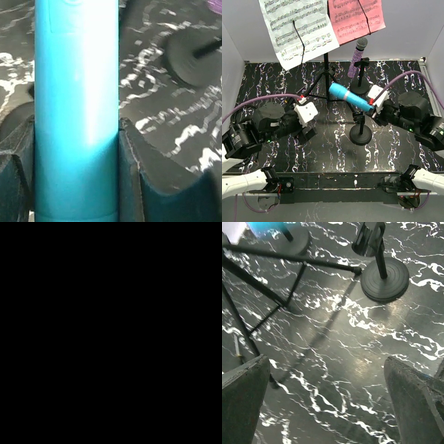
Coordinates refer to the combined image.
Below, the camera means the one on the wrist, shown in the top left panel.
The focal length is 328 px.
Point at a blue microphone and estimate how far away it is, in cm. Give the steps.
Location: (76, 36)
Edge pixels: (35, 81), (117, 81)
Span in pixels = 117 − 35 = 82 px
Real span ≈ 3.1 cm
Distance from the camera = focal length × real span ÷ span in pixels = 328 × 3.1 ÷ 82 = 12.4 cm
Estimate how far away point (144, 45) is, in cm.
54.3
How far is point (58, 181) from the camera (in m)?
0.113
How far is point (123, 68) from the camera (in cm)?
51.8
